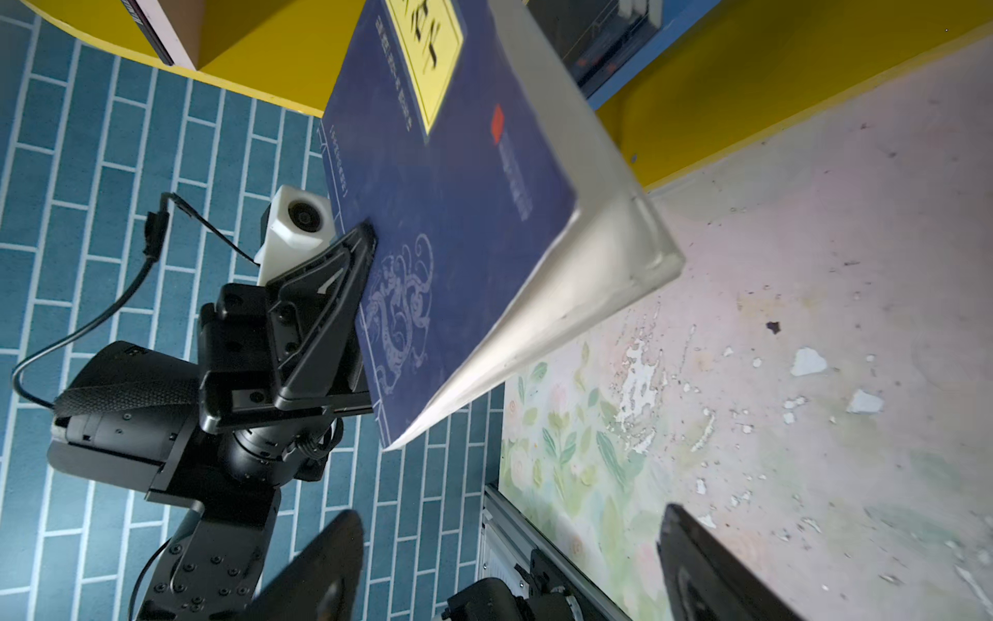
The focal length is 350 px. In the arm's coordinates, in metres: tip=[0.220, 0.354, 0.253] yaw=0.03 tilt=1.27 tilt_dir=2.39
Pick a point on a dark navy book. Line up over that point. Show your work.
Dark navy book: pixel (456, 215)
Spot straight below the gripper: (917, 478)
Error right in the image ≈ 0.007 m (as if seen from straight overhead; perspective puts the point's pixel left of the landing spot)
Error up in the image ≈ 0.078 m
Image right, in the arm's axes = (cos(yaw), sin(yaw)) = (cos(0.03), sin(0.03)) = (1.000, 0.030)
Image up, in the arm's axes = (-sin(yaw), cos(yaw)) = (-0.030, 1.000)
Move = error right × image right + error up × image up = 0.007 × (1.000, 0.030) + 0.078 × (-0.030, 1.000) = (0.005, 0.078) m
Goal = tip + move = (0.220, 0.354) + (0.005, 0.078) = (0.225, 0.432) m
Distance to move = √(0.005² + 0.078²) = 0.078 m
Lined up already (within 0.02 m)? 0.078 ≥ 0.02, so no
